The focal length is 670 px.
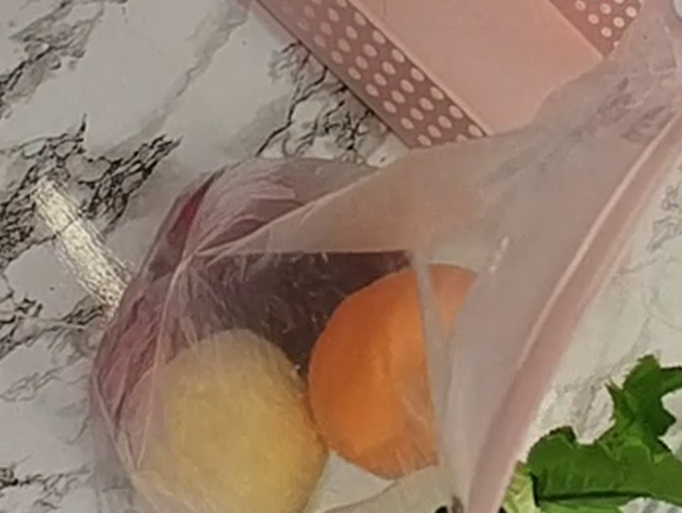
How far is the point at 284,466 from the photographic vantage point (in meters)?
0.206

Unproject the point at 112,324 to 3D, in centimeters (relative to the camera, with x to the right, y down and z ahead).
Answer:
(-12.0, 3.7, 34.1)

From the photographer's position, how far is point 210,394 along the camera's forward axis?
0.686 ft

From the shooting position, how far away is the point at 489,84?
0.453m

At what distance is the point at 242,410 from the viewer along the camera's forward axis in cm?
20.7

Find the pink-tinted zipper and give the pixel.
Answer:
(595, 272)

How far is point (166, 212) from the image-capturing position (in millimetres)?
371

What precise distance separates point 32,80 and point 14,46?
0.086 feet

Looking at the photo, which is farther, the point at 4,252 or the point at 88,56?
the point at 88,56

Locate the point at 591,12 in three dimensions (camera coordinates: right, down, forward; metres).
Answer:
(0.190, -0.188, 0.469)

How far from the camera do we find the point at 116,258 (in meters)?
0.358

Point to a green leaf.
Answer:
[623, 462]

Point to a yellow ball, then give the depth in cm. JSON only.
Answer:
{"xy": [224, 436], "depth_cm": 20.7}

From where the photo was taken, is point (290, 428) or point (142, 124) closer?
point (290, 428)

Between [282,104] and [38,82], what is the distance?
0.493 feet

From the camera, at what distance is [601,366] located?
43.1cm

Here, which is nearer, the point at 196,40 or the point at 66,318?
the point at 66,318

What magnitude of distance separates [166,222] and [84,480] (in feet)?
0.479

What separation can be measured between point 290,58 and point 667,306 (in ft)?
1.062

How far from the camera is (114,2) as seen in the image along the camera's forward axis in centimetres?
38.7
